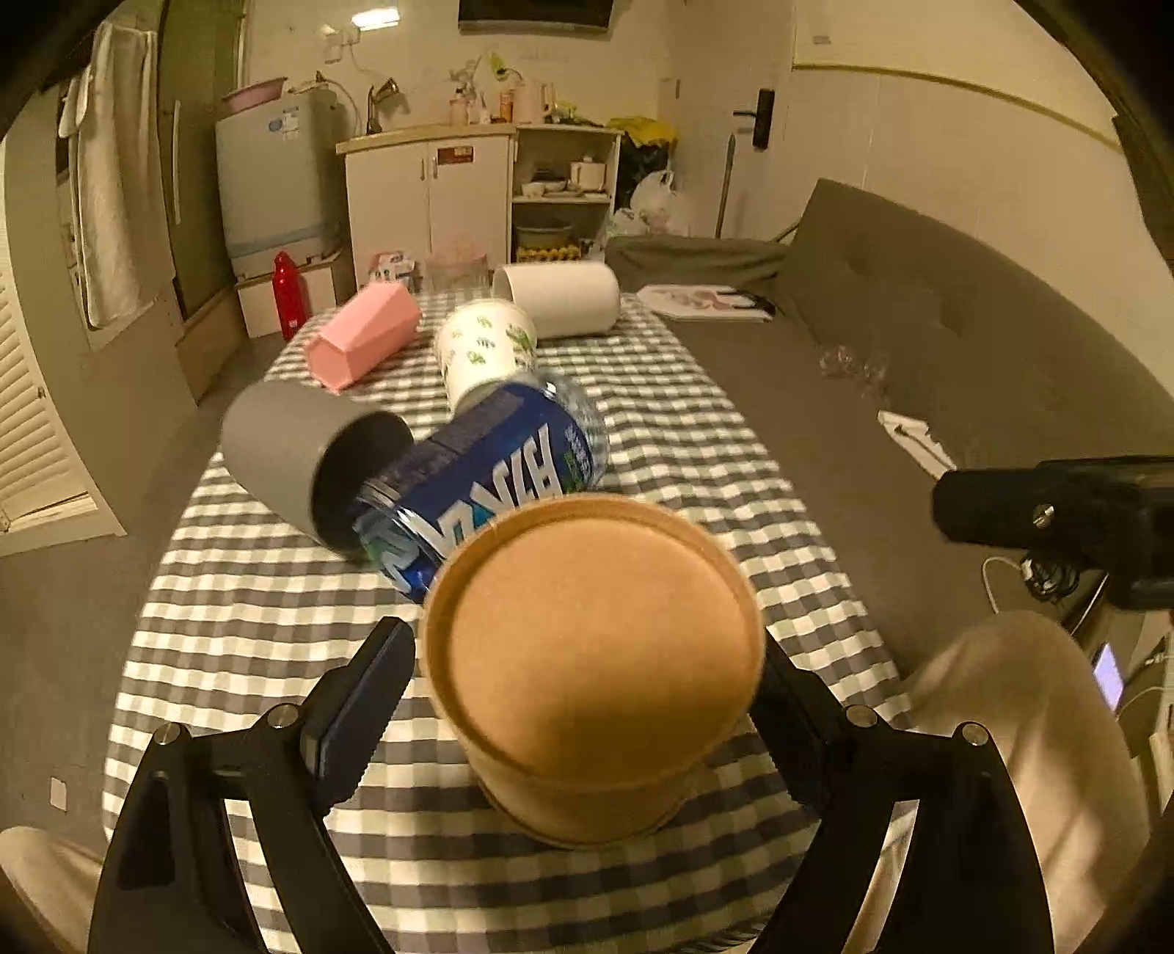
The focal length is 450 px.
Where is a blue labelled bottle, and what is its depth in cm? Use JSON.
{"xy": [532, 439], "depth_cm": 17.7}
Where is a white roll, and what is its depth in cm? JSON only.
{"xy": [564, 299], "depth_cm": 35.0}
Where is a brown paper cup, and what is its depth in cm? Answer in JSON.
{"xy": [593, 634], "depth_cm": 10.1}
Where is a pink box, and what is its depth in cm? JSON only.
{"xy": [376, 323], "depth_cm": 31.2}
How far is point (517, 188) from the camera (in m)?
1.682
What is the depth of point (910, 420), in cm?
71.6
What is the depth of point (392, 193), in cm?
144.4
